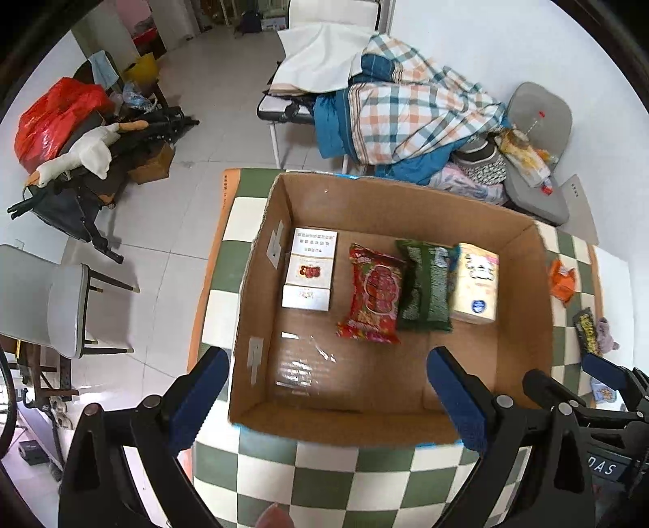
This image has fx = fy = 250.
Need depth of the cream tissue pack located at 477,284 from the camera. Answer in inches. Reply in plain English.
The depth is 11 inches.
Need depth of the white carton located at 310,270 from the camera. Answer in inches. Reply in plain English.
The depth is 12 inches.
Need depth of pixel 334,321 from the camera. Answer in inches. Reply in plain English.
The depth is 12 inches.
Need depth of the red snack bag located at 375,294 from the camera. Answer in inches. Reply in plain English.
The depth is 11 inches.
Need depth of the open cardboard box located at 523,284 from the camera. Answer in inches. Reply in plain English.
The depth is 10 inches.
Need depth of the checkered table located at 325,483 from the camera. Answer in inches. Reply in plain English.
The depth is 10 inches.
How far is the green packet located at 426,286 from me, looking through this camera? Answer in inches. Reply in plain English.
The depth is 11 inches.
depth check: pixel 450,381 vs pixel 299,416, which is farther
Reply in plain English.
Pixel 299,416, I'd say.
